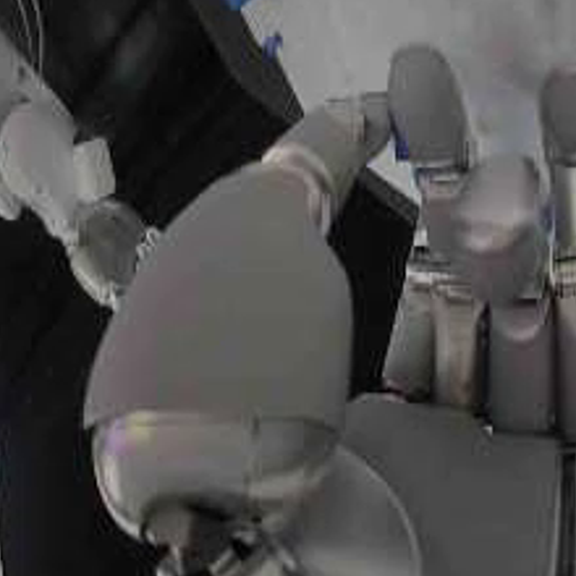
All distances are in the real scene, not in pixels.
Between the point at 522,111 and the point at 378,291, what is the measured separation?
28.02 inches

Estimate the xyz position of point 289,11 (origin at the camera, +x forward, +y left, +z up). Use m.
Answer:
(0.227, 0.005, 0.160)

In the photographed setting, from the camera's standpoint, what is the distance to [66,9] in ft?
2.449

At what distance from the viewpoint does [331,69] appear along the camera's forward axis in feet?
0.785

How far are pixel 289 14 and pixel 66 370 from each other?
1445mm

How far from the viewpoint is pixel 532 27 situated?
0.084m

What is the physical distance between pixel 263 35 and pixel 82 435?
1.204 m

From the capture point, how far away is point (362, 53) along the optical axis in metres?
0.202

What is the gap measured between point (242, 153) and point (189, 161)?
1.029 ft

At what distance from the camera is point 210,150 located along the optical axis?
1401mm

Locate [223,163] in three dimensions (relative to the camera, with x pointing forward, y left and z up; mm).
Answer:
(1264, 243, 355)

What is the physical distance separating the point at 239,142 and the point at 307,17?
1.153 m

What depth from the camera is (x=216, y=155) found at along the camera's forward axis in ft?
4.454

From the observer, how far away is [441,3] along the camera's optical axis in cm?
11.3

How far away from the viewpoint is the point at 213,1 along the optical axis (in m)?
0.439

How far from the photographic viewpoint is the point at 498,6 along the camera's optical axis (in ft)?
0.295

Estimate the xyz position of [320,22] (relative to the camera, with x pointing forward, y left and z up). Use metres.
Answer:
(0.205, -0.017, 0.140)
